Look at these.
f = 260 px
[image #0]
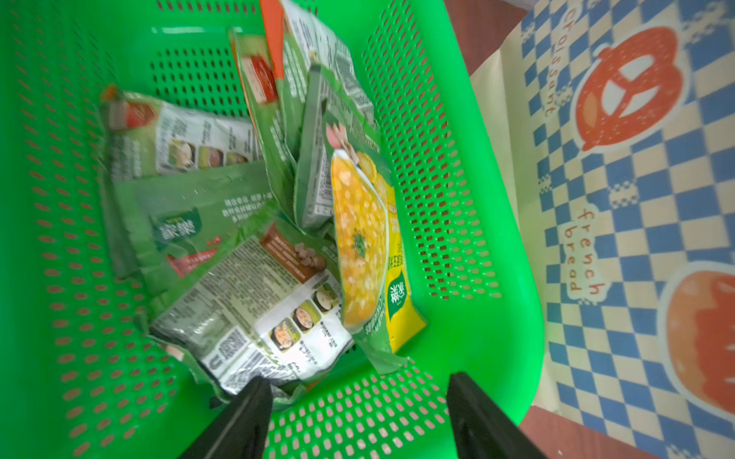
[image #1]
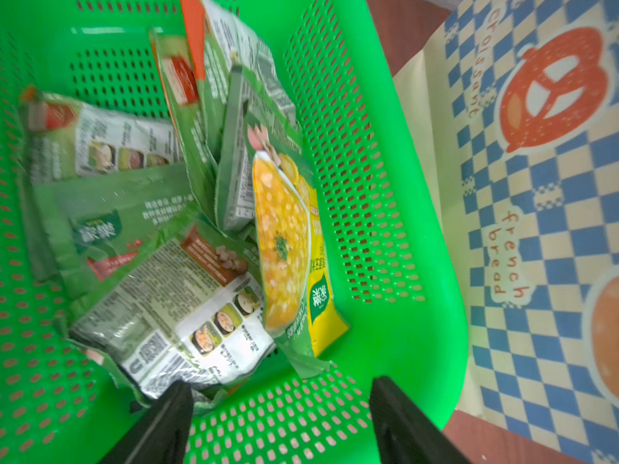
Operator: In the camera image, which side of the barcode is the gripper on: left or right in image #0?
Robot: right
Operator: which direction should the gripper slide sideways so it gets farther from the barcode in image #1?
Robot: right
